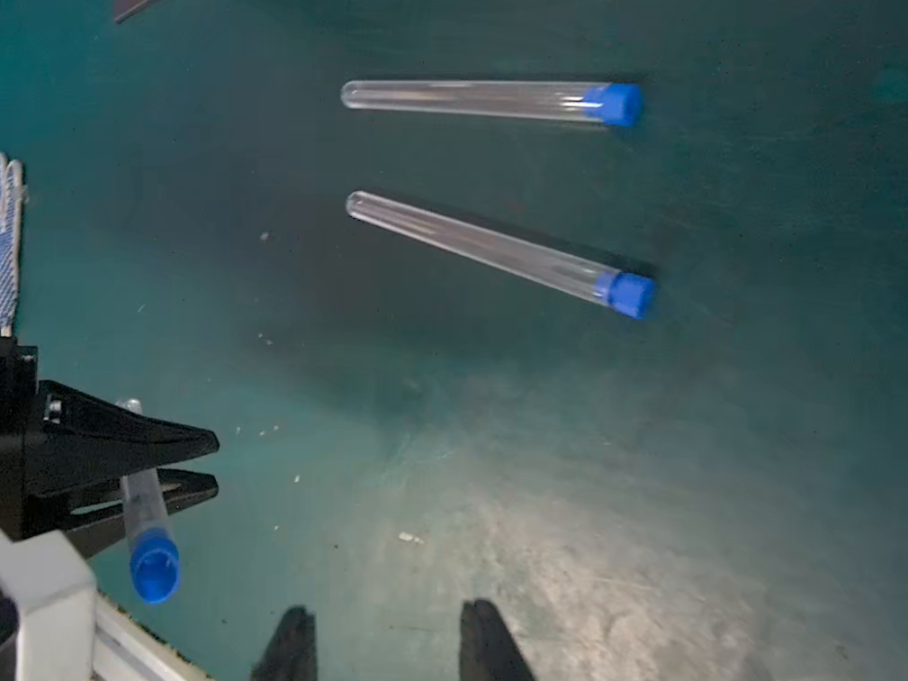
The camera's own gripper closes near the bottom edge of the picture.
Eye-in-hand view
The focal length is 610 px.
Q1. If you want to line up with the small blue stopper @ (622,289), is it a left or a right move?
A1. right

Q2. Advance the TCP 10 centimetres along its approach direction: would it remain short of the small blue stopper @ (622,289)?
A2. yes

